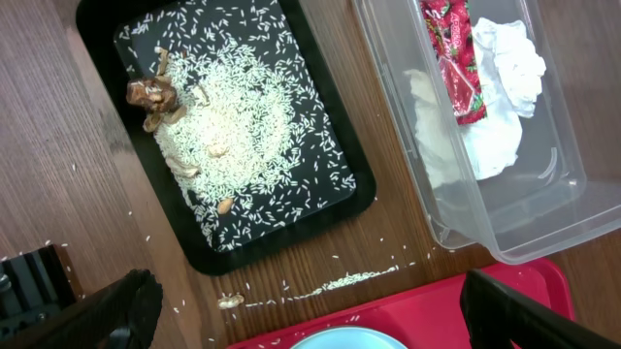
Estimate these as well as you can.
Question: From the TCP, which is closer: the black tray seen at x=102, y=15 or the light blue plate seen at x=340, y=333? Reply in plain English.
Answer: closer: the light blue plate

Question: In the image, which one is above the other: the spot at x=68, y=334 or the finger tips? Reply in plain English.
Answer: The finger tips appear above the spot at x=68, y=334 in the image.

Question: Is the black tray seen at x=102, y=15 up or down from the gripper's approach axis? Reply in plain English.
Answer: Move up.

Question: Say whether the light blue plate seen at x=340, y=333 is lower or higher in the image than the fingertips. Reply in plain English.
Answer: The light blue plate seen at x=340, y=333 is lower in the image.

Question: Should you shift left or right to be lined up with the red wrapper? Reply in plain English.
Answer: Right.

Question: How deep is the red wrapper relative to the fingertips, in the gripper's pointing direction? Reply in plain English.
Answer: 28.0 centimeters more.

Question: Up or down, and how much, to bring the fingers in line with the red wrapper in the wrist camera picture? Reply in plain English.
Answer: Target offset 7.1 centimeters up.

